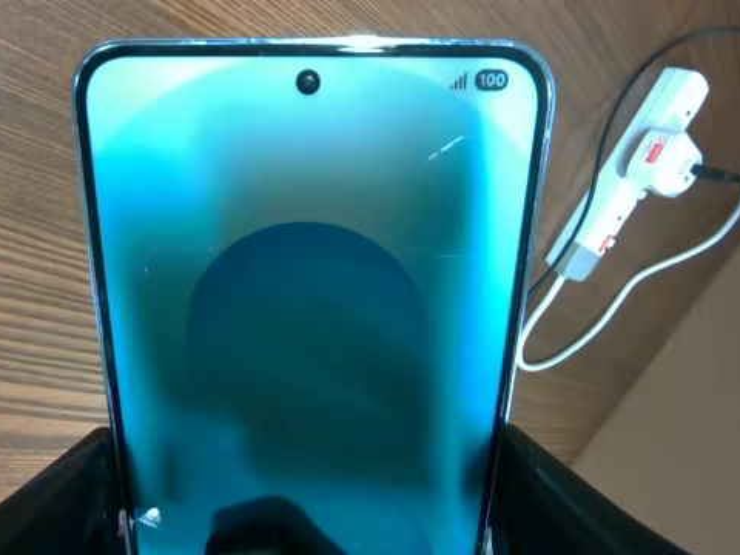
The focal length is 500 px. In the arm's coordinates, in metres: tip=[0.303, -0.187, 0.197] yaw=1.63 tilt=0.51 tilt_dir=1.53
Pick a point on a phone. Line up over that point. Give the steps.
Phone: at (310, 168)
Going straight down, the gripper lands at: (301, 455)
Error right in the image ≈ 0.004 m
Error up in the image ≈ 0.053 m
Image right, in the arm's axes = (cos(yaw), sin(yaw)) = (cos(1.63), sin(1.63)) = (-0.059, 0.998)
Image up, in the arm's axes = (-sin(yaw), cos(yaw)) = (-0.998, -0.059)
Move = error right × image right + error up × image up = 0.004 × (-0.059, 0.998) + 0.053 × (-0.998, -0.059) = (-0.053, 0.001) m
New position = tip + move = (0.303, -0.187) + (-0.053, 0.001) = (0.250, -0.186) m
Distance to move = √((-0.053)² + 0.001²) = 0.053 m
Lined up to begin with (within 0.02 m)? 0.053 ≥ 0.02, so no
